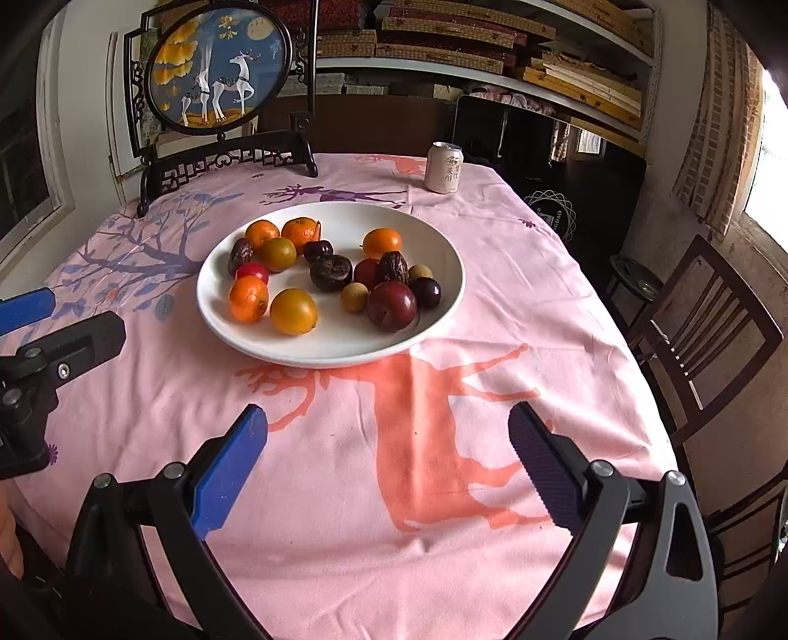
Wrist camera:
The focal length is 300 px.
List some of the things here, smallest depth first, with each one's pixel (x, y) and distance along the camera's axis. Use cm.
1. small tan round fruit: [293, 311]; 22.1 cm
2. small orange: [248, 295]; 23.0 cm
3. white plate: [340, 338]; 24.2 cm
4. small tan round fruit: [353, 297]; 25.4 cm
5. red cherry tomato: [257, 270]; 25.9 cm
6. small tan round fruit: [416, 271]; 27.9 cm
7. small orange: [258, 233]; 29.1 cm
8. small orange: [300, 231]; 30.2 cm
9. small orange: [378, 241]; 30.5 cm
10. white beverage can: [444, 162]; 47.3 cm
11. black round stool: [637, 278]; 97.6 cm

